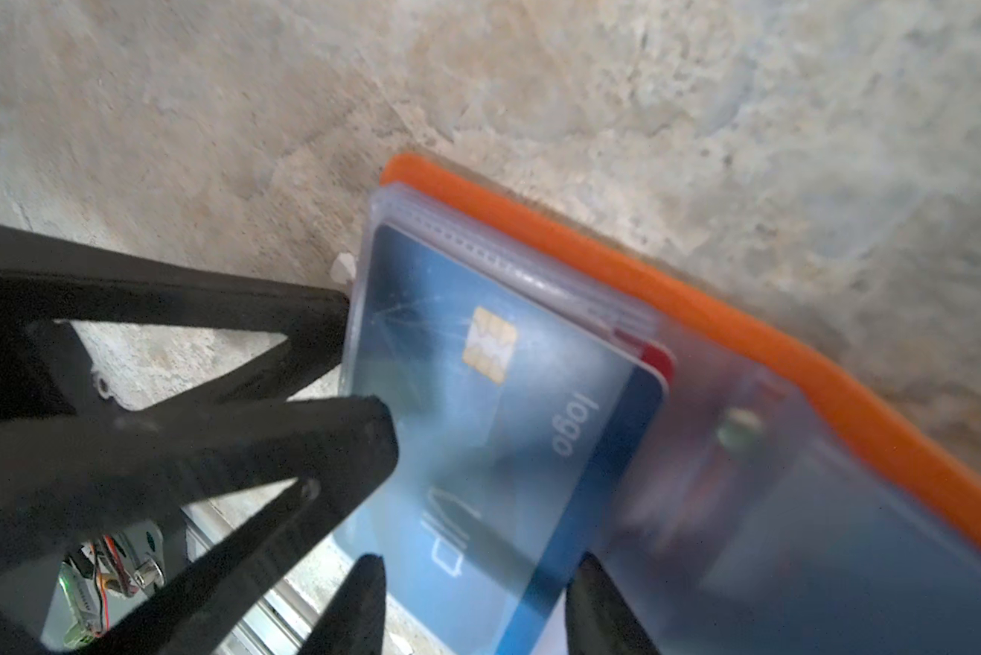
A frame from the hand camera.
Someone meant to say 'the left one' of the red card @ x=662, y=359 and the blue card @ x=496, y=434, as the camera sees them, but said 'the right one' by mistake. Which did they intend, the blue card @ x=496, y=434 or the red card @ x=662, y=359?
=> the blue card
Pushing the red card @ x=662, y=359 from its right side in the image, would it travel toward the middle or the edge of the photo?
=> the middle
